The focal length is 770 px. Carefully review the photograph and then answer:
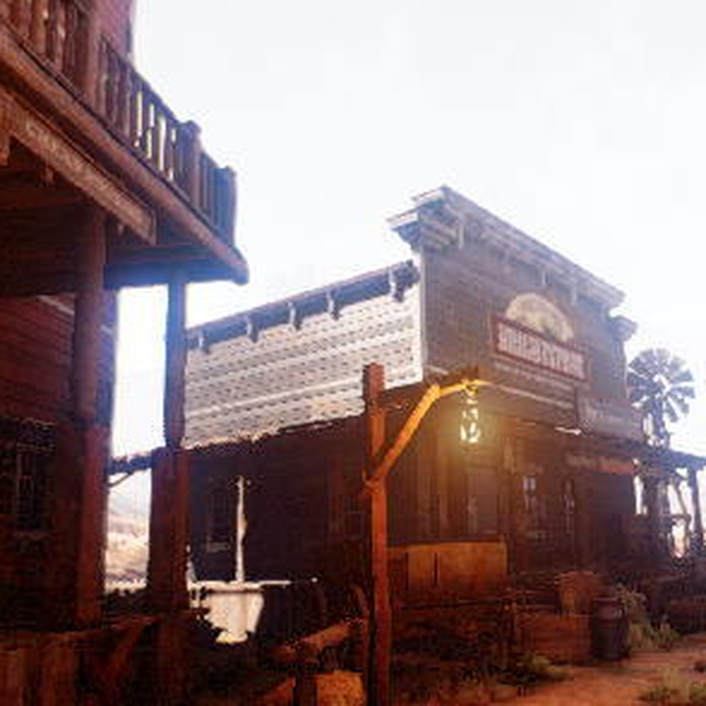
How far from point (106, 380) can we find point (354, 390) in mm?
5262

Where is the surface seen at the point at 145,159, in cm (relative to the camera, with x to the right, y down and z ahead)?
(-170, -162, 707)

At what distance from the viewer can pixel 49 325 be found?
11313 millimetres

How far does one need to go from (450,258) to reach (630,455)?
240 inches

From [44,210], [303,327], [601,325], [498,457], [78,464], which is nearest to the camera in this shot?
[78,464]

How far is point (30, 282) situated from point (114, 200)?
11.8 ft

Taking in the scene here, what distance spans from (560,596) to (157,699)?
5.34 meters

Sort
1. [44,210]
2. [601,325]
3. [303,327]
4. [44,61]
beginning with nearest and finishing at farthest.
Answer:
[44,61], [44,210], [303,327], [601,325]

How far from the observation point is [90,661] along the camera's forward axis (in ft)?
21.2

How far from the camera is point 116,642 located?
705cm

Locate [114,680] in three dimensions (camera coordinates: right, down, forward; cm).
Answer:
(-196, 279, 675)

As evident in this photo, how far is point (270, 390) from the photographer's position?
1807 centimetres

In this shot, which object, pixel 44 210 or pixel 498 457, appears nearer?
pixel 44 210

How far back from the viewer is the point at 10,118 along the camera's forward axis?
5423 mm

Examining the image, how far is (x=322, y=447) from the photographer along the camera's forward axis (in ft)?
54.3

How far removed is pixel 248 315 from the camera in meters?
18.8

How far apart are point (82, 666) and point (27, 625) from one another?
0.87 metres

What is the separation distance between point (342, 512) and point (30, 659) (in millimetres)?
8118

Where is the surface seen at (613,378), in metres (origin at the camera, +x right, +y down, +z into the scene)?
(7.76, 0.78, 21.74)

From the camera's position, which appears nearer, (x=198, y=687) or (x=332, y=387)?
(x=198, y=687)

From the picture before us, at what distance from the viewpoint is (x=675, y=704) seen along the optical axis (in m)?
6.49

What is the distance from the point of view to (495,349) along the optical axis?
17190 millimetres
